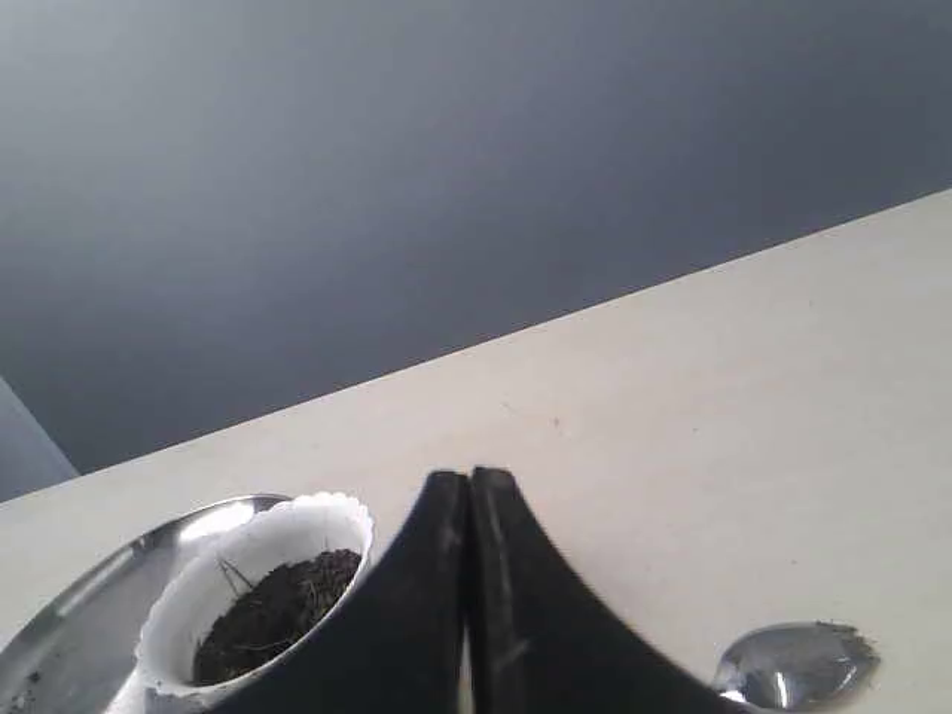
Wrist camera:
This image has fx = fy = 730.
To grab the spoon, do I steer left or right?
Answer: Right.
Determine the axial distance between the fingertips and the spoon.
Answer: 13.6cm.
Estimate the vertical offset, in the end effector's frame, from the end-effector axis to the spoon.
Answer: 16.7cm down.
